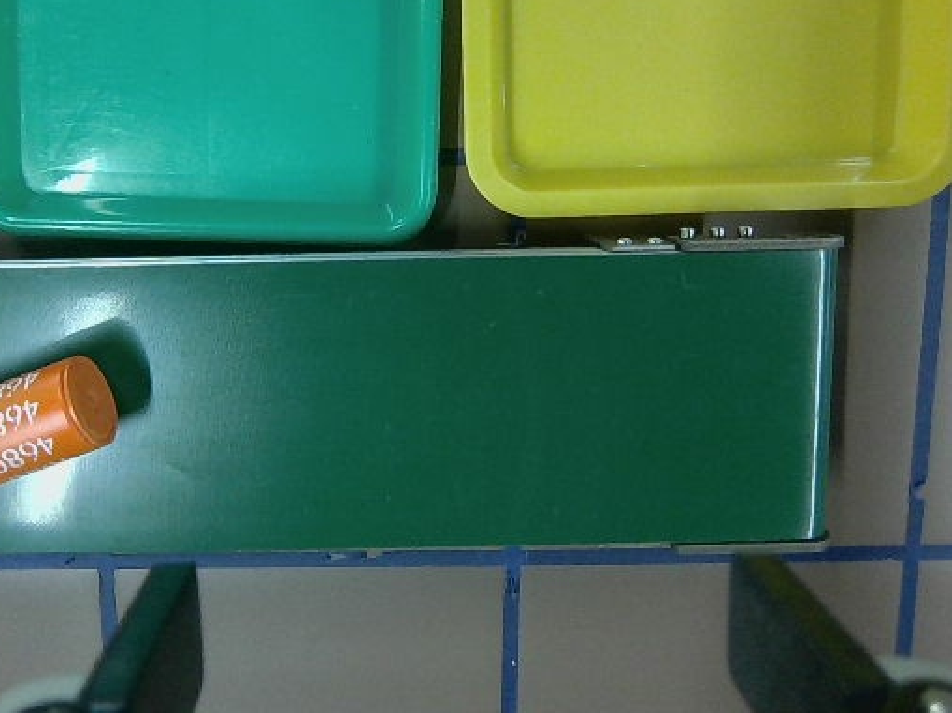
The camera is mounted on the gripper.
Say whether the orange cylinder is less than 720 mm from the pincer tips.
Yes

